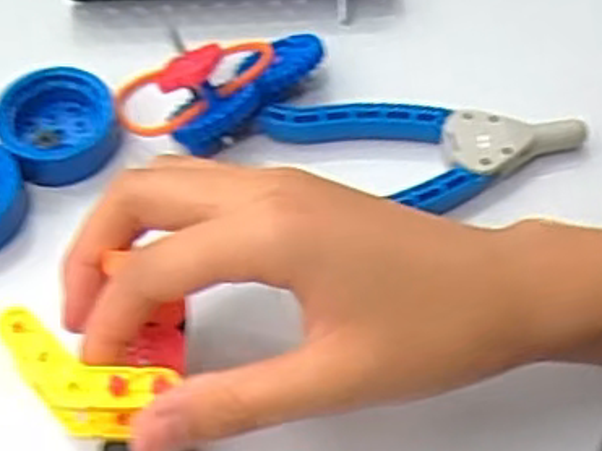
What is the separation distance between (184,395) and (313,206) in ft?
0.212

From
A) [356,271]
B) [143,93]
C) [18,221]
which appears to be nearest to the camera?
[356,271]

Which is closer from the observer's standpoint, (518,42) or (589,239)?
(589,239)

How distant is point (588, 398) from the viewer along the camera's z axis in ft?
1.123

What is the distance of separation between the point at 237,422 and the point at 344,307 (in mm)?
45

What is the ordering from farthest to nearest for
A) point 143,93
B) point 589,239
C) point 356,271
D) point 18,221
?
1. point 143,93
2. point 18,221
3. point 589,239
4. point 356,271

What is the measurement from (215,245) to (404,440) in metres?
0.108

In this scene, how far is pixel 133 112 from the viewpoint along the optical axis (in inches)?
16.68

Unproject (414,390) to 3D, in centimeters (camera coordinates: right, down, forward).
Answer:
(3.3, 4.8, 28.6)

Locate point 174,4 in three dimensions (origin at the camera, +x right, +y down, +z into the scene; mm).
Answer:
(-59, -103, 454)

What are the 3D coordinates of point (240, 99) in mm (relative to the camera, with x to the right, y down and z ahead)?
(-24, -50, 391)

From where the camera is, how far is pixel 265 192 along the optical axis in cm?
28.5

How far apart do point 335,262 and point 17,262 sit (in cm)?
15.8

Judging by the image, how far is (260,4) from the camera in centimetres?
45.5

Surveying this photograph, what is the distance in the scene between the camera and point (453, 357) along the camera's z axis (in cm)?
28.3

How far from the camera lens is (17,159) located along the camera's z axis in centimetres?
38.7

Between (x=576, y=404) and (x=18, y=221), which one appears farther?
(x=18, y=221)

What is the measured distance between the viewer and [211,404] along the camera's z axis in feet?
0.904

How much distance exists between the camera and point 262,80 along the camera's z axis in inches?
15.80

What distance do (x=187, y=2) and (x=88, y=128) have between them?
86mm

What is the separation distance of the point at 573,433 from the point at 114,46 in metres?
0.262

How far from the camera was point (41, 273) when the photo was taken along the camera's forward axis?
1.241 ft

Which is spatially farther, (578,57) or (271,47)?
(578,57)
